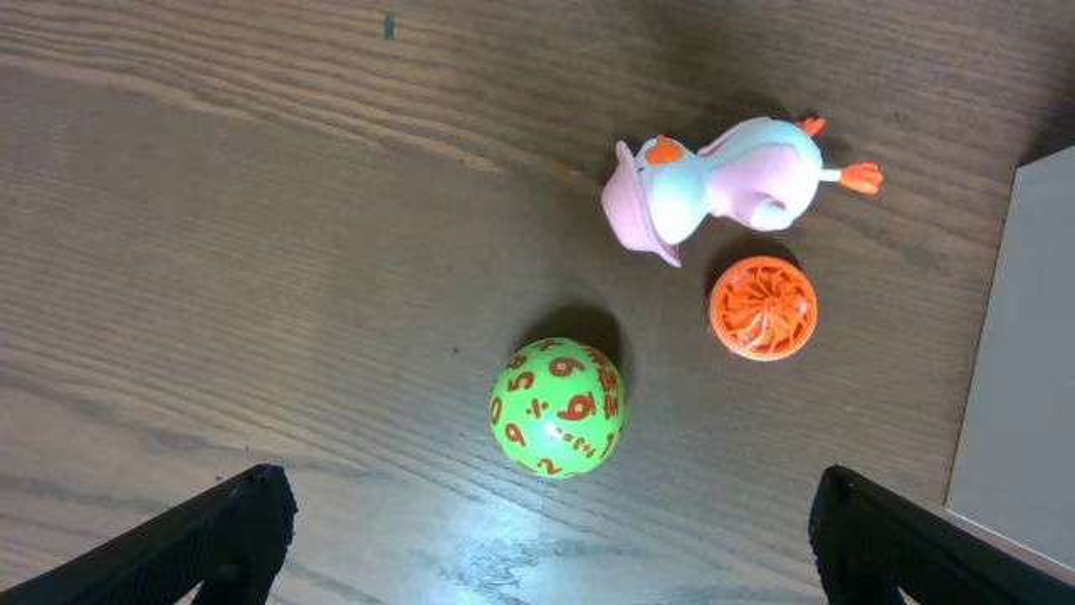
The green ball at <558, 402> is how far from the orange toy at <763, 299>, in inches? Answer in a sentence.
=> The vector from the orange toy at <763, 299> to the green ball at <558, 402> has a length of 4.6 in.
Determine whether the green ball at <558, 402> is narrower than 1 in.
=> No
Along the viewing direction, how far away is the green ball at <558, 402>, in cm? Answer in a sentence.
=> The distance from the camera to the green ball at <558, 402> is 23.5 cm.
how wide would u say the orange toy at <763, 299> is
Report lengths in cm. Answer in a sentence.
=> The real width of the orange toy at <763, 299> is roughly 5.2 cm.
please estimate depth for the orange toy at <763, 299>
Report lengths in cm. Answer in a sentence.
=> Relative to the camera, the orange toy at <763, 299> sits at a depth of 26.9 cm.
